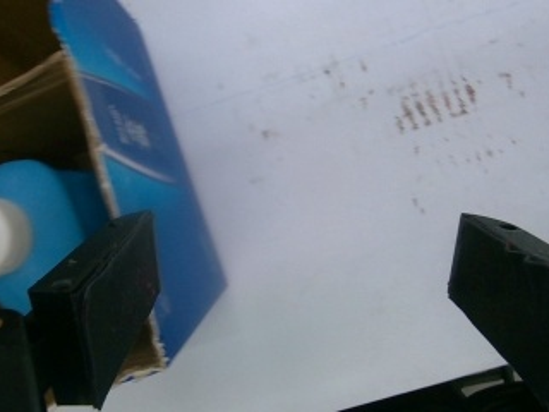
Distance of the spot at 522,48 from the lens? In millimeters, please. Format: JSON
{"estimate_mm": 323}

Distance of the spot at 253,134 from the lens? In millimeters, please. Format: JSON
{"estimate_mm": 329}

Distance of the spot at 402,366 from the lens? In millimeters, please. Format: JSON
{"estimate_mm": 336}

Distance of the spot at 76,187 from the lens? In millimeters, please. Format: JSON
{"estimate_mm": 183}

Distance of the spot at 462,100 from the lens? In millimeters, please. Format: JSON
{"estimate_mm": 325}

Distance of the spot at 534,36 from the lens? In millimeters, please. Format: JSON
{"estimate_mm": 322}

